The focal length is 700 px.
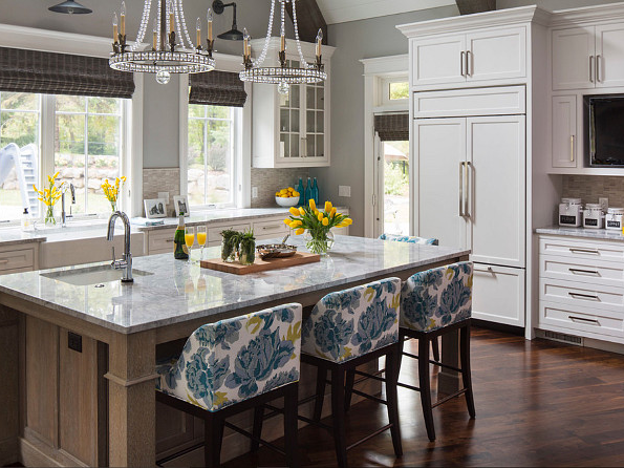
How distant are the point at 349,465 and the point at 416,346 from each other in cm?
217

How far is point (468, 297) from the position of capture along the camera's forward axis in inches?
160

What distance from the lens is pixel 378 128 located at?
7.45m

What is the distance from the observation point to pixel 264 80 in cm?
391

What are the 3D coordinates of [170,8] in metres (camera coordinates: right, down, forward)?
(-0.61, -0.97, 3.00)

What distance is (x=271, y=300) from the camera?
3.18 metres

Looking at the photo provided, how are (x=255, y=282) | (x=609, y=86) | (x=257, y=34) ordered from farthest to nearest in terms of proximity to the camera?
(x=257, y=34) > (x=609, y=86) > (x=255, y=282)

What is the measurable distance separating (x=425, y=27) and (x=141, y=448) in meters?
4.64

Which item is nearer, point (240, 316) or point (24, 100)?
point (240, 316)

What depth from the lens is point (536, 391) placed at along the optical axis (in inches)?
179

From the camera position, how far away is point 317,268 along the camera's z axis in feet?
12.6

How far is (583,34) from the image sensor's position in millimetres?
5588

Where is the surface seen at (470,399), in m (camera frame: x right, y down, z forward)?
(0.93, 0.97, 4.09)

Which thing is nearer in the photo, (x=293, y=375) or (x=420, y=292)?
(x=293, y=375)

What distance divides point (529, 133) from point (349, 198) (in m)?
2.57

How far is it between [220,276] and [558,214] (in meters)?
3.59

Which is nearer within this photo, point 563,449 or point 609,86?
point 563,449

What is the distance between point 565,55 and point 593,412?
2.96 m

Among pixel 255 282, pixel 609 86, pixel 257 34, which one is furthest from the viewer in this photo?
pixel 257 34

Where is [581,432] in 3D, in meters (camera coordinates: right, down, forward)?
(1.50, 1.11, 3.90)

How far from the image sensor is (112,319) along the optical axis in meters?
2.71

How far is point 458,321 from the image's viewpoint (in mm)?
4048

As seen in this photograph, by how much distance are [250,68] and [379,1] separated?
3987mm
